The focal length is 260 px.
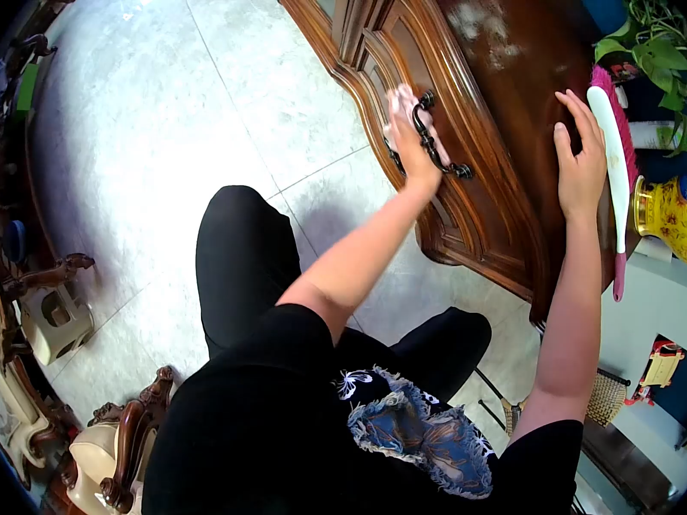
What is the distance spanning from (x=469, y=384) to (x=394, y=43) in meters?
1.22

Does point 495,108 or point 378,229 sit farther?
point 378,229

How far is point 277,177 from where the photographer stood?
2.240ft

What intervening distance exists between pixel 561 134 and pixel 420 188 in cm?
21.7

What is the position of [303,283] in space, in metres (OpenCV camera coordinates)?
(-0.049, 0.032, 0.326)

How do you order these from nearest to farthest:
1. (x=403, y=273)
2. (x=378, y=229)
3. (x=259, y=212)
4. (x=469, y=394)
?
(x=378, y=229), (x=259, y=212), (x=403, y=273), (x=469, y=394)

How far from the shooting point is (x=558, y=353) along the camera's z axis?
229 millimetres

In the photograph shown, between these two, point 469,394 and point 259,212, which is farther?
point 469,394

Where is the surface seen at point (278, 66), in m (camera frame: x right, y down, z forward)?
(-0.194, -0.543, 0.591)

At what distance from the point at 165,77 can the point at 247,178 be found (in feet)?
1.57

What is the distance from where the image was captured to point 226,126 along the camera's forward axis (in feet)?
2.04

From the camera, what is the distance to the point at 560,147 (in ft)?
0.65

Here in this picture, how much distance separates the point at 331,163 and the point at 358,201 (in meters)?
0.13

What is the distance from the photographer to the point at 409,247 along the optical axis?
760 millimetres

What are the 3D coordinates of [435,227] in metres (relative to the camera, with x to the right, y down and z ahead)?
(0.233, -0.075, 0.635)

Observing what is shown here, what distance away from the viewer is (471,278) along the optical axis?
833 millimetres

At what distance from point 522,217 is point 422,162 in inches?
6.72

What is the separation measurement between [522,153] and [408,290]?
626 millimetres

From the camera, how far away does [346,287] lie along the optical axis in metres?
0.34

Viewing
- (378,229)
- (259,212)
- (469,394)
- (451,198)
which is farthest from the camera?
(469,394)

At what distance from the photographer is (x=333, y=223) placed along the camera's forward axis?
0.73 m

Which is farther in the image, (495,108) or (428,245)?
(428,245)

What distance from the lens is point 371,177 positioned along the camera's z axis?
70.7 cm
